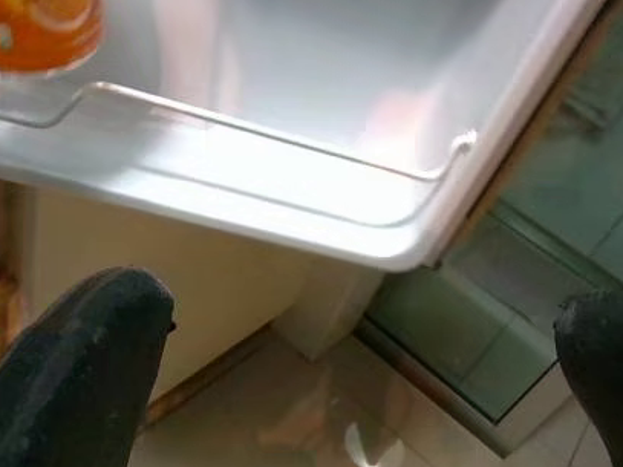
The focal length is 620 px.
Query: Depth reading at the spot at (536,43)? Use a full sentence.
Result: The distance between the camera and the spot at (536,43) comes out to 269 mm.
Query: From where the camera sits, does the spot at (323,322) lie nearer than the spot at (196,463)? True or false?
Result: false
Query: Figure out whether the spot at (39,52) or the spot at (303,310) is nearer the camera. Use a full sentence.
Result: Between the spot at (303,310) and the spot at (39,52), the one closer to the camera is the spot at (39,52).
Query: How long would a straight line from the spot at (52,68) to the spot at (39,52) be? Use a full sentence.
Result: The real-world distance between the spot at (52,68) and the spot at (39,52) is approximately 7 mm.
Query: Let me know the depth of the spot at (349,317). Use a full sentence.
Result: From where the picture was taken, the spot at (349,317) is about 1075 mm away.
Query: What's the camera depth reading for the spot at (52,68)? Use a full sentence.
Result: The spot at (52,68) lies at roughly 214 mm from the camera.
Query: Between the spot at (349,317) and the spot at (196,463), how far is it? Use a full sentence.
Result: The distance from the spot at (196,463) to the spot at (349,317) is 349 mm.
